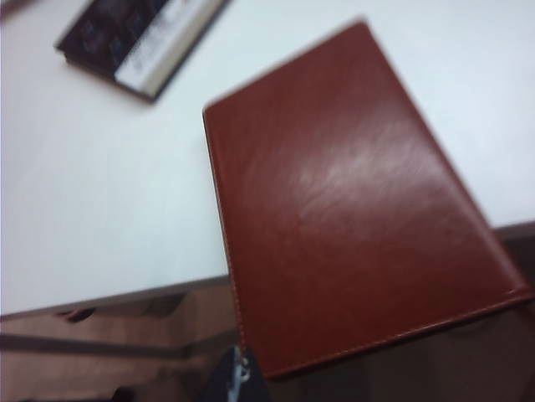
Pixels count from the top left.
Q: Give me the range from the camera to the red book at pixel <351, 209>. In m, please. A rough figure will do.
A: Somewhere near 0.22 m.
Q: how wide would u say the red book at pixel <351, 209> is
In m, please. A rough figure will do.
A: It measures about 0.14 m.
